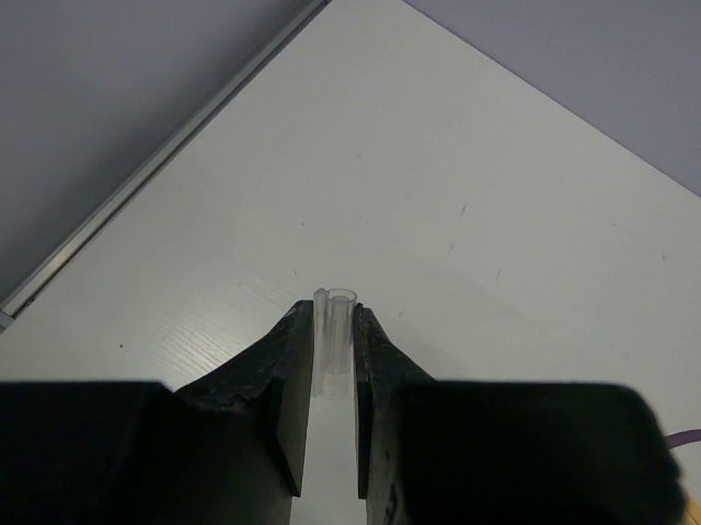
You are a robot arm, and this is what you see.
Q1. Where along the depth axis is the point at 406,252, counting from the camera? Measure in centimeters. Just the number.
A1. 47.7

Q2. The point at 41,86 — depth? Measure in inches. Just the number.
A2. 12.3

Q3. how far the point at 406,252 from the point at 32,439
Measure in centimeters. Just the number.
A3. 45.5

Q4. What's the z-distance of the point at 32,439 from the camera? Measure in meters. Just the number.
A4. 0.031

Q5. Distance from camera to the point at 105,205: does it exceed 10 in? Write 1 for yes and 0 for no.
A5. 1

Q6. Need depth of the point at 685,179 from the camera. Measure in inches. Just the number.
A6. 24.7

